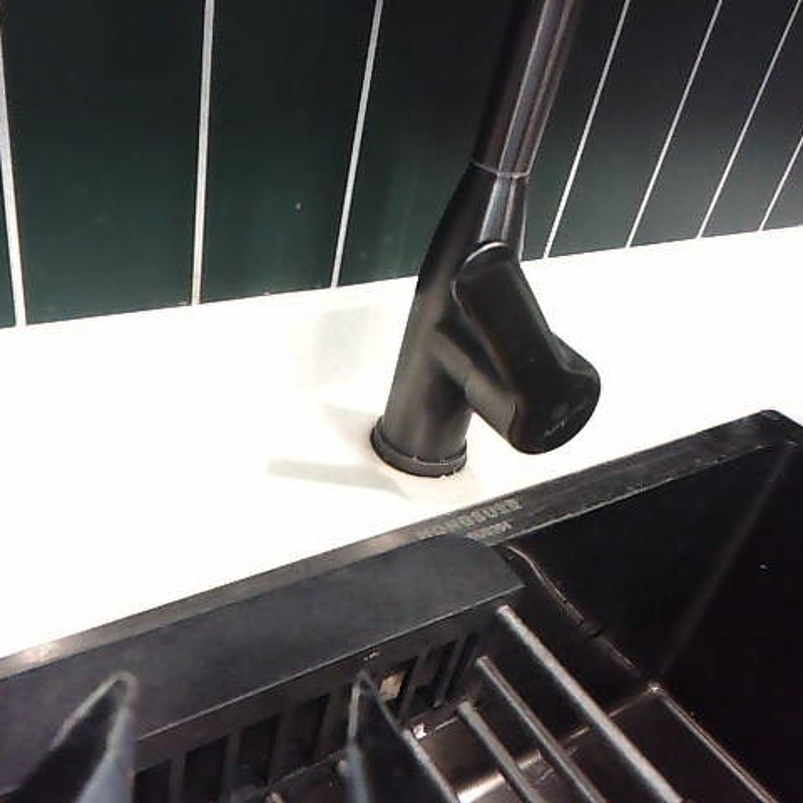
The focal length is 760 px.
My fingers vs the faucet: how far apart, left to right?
Right 2.5 inches

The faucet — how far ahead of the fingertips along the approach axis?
9.0 inches

